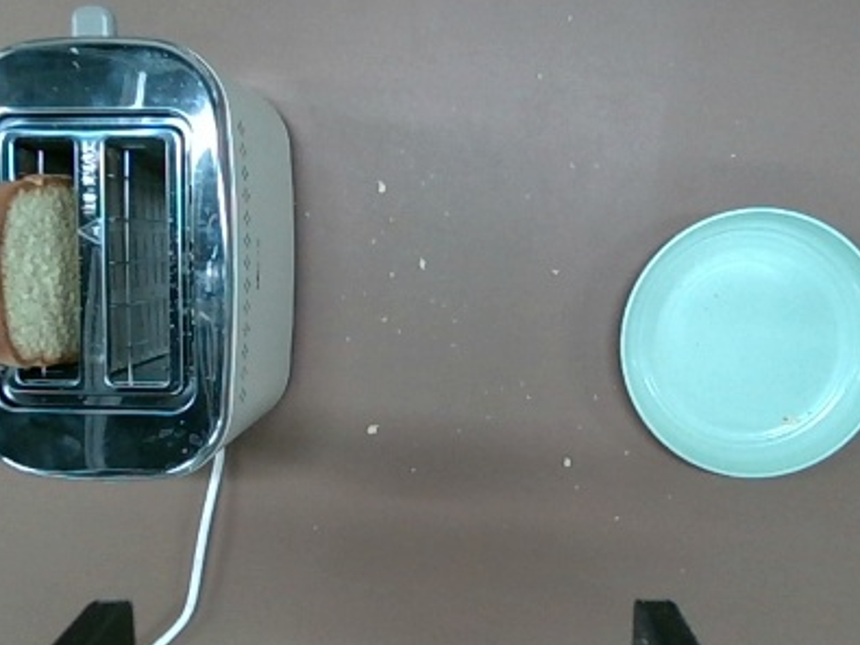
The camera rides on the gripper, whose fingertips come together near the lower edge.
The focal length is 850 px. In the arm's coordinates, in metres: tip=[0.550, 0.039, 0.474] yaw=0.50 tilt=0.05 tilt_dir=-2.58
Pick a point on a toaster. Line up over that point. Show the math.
Toaster: pixel (175, 157)
Going straight down, the gripper lands at: (462, 322)
Gap right in the picture ≈ -0.150 m
Gap up in the picture ≈ 0.115 m
Picture right, in the arm's axes = (cos(yaw), sin(yaw)) = (cos(0.50), sin(0.50)) = (0.878, 0.479)
Picture up, in the arm's axes = (-sin(yaw), cos(yaw)) = (-0.479, 0.878)
Move = gap right × picture right + gap up × picture up = -0.150 × (0.878, 0.479) + 0.115 × (-0.479, 0.878) = (-0.187, 0.029) m
Goal = tip + move = (0.550, 0.039) + (-0.187, 0.029) = (0.363, 0.068) m
Distance to move = √((-0.187)² + 0.029²) = 0.189 m
Already lined up (within 0.02 m)? 0.189 ≥ 0.02, so no
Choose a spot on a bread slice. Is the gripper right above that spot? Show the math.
Bread slice: pixel (25, 251)
Going straight down, the gripper lands at: (462, 322)
Gap right in the picture ≈ -0.227 m
Gap up in the picture ≈ 0.066 m
Picture right, in the arm's axes = (cos(yaw), sin(yaw)) = (cos(0.50), sin(0.50)) = (0.878, 0.479)
Picture up, in the arm's axes = (-sin(yaw), cos(yaw)) = (-0.479, 0.878)
Move = gap right × picture right + gap up × picture up = -0.227 × (0.878, 0.479) + 0.066 × (-0.479, 0.878) = (-0.231, -0.051) m
Goal = tip + move = (0.550, 0.039) + (-0.231, -0.051) = (0.319, -0.012) m
Distance to move = √((-0.231)² + (-0.051)²) = 0.237 m
Lined up (within 0.02 m)? 0.237 ≥ 0.02, so no
